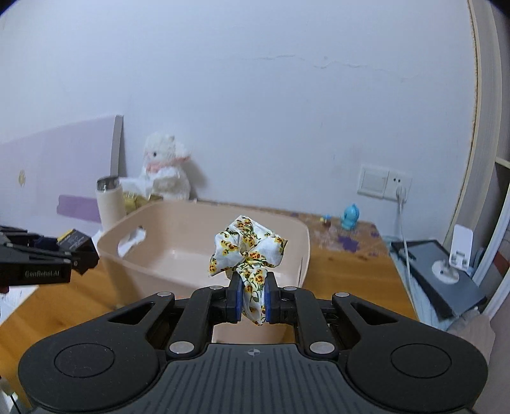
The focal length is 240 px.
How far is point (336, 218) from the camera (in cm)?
69.3
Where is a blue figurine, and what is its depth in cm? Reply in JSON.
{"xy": [351, 217], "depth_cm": 61.5}
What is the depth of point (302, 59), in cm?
52.5
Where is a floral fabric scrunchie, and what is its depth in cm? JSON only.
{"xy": [247, 252], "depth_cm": 14.6}
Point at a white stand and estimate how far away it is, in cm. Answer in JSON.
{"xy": [446, 271], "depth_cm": 49.9}
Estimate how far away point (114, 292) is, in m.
0.364
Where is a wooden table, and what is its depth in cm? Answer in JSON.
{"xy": [347, 271], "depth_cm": 46.8}
